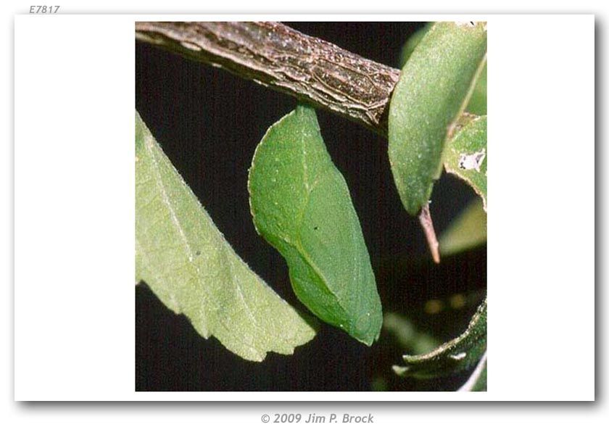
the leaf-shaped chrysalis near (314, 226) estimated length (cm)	2.7
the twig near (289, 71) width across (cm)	0.6
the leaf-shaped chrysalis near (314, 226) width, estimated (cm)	1.0
